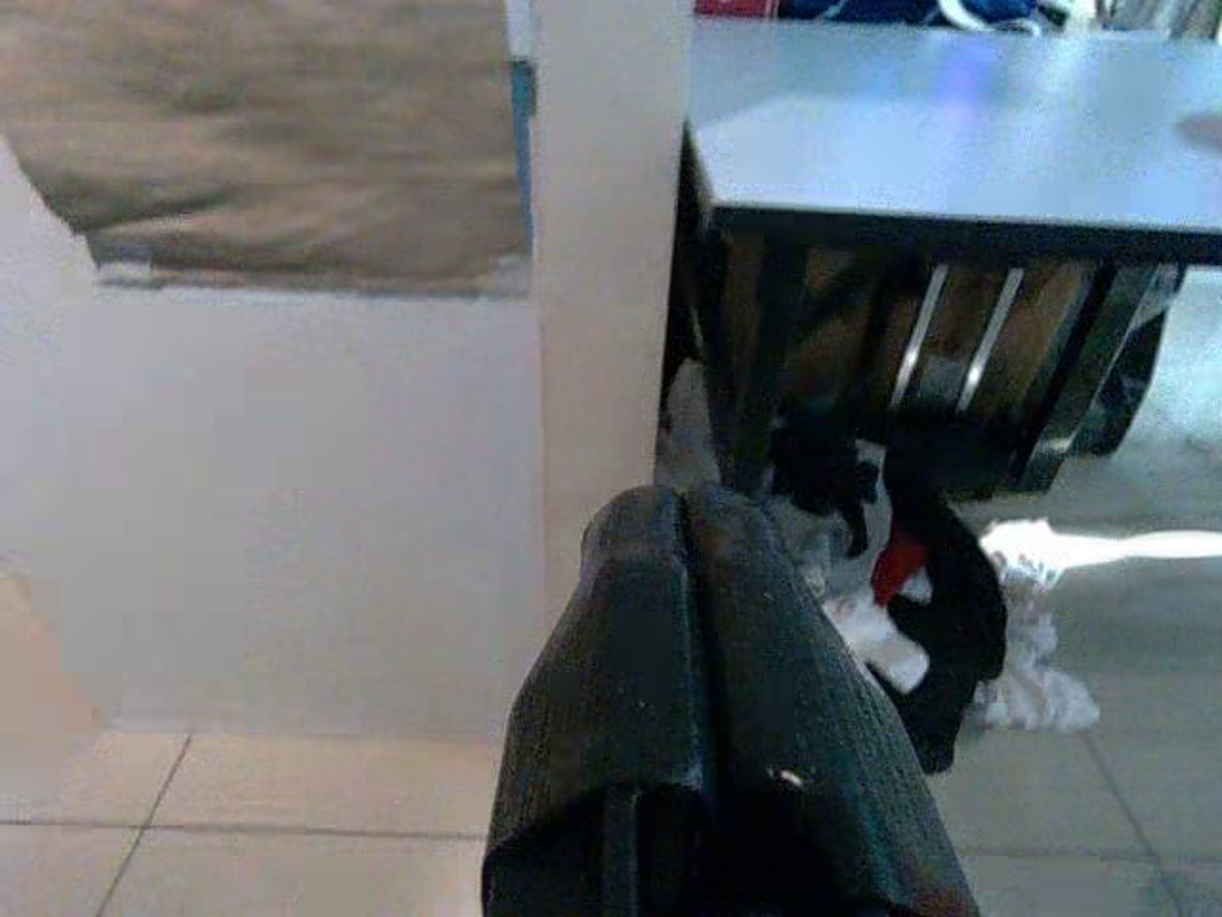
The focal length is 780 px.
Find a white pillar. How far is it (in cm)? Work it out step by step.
Position in the image: (611, 247)
Opposite edges: (538, 301), (666, 302)
Size in the image = sqrt((666 - 538)**2 + (302 - 301)**2) = 128 px
Real size ~ 9.1 cm
Depth = focal length * real size / size in the image = 780 * 9.1 / 128 = 55.5 cm
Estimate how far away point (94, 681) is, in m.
0.869
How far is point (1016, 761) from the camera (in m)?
0.926
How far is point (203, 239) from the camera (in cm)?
52.6
